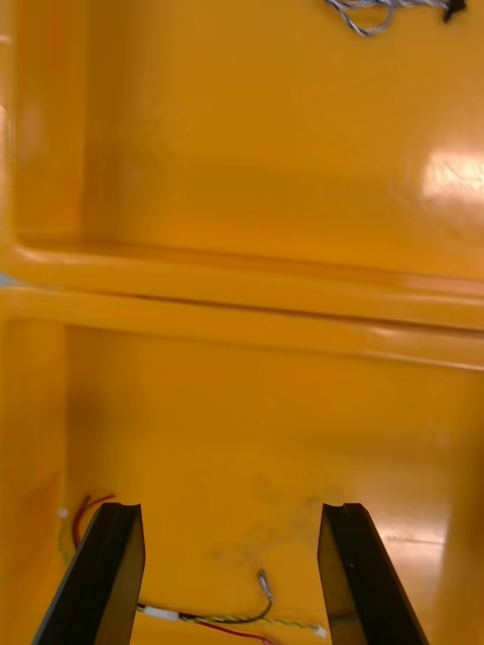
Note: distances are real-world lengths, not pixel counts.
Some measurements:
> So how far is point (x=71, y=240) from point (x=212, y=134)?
3.8 inches
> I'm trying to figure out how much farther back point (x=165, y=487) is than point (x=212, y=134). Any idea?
1.6 inches
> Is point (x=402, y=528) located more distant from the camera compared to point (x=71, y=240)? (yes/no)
yes
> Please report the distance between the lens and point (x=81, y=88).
8.3 inches
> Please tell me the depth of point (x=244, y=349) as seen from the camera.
9.5 inches
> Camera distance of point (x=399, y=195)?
8.8 inches
